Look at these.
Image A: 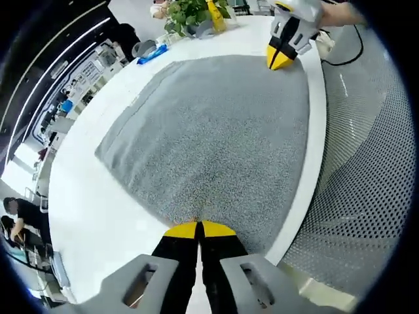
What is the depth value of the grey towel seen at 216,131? about 6.4 in
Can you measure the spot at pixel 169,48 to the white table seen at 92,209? about 30.4 in
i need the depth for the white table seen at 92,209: about 7.0 in
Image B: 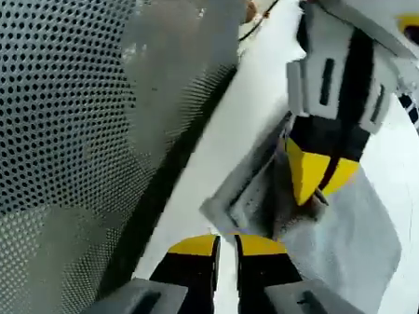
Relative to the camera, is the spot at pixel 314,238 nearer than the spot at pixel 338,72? no
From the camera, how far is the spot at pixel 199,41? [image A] about 17.4 in
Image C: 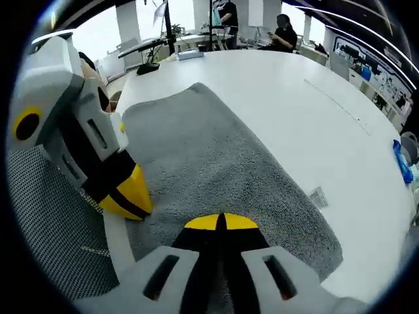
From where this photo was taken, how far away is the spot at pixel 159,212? about 4.8 in
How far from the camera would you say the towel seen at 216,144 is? about 7.0 in
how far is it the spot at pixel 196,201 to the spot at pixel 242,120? about 5.6 in
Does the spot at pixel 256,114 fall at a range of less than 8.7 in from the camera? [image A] yes
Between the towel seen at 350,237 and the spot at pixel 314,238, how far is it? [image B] about 3.0 in
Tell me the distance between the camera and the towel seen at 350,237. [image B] about 7.2 in
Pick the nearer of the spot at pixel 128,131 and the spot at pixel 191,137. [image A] the spot at pixel 191,137
